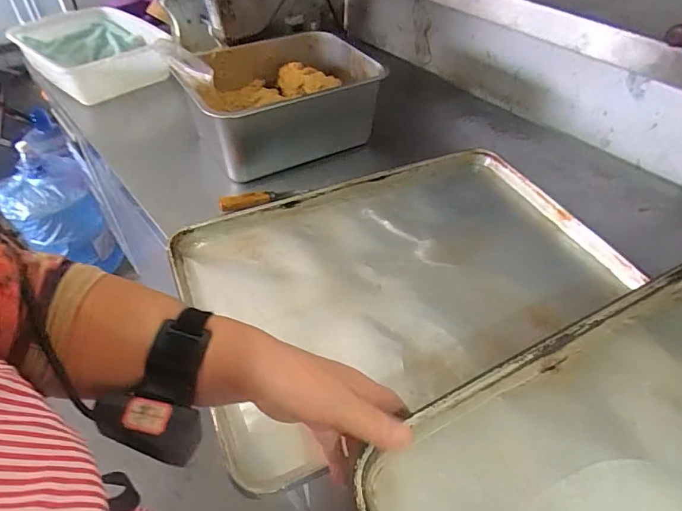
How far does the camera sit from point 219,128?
0.70 metres

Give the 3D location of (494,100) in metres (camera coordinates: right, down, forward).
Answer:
(0.363, -0.368, 1.047)

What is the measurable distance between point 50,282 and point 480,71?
103.2cm

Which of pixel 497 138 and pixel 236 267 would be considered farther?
pixel 497 138

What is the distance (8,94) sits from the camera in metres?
2.23

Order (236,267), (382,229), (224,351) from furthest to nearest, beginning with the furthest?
(382,229) > (236,267) > (224,351)

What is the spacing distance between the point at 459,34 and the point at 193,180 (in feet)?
2.29

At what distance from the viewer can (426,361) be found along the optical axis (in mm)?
556

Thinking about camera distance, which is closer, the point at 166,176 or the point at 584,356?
the point at 584,356

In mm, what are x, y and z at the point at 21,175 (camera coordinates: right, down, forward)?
(-1027, -256, 1382)

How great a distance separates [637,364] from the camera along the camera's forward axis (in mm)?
395

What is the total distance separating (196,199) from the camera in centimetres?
102.7

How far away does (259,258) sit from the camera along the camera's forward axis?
66.8cm

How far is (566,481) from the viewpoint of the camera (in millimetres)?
319

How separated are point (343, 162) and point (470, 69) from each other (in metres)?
0.46

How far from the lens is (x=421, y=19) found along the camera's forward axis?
3.665ft

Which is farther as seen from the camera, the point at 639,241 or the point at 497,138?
the point at 497,138

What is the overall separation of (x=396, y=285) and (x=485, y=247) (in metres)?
0.17

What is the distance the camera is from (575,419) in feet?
1.16

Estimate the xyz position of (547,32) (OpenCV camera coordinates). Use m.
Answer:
(0.294, -0.318, 0.631)

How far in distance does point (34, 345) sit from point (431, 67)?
1.15 metres

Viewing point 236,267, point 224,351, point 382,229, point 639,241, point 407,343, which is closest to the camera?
point 224,351

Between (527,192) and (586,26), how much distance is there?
0.882ft
